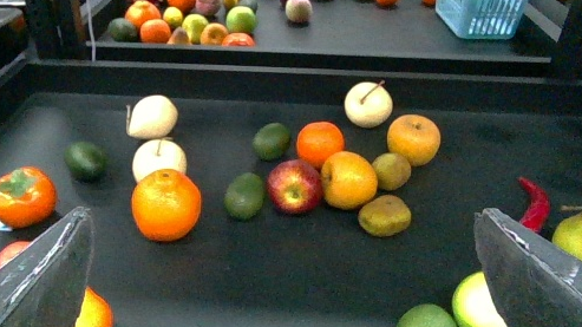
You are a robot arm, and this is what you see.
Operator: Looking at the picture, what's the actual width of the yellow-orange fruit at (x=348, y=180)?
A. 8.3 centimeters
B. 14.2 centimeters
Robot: A
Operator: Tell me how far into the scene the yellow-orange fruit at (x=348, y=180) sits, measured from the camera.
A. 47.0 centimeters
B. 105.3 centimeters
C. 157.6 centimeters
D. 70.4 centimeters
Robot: D
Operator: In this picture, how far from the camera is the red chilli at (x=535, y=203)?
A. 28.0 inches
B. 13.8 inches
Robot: A
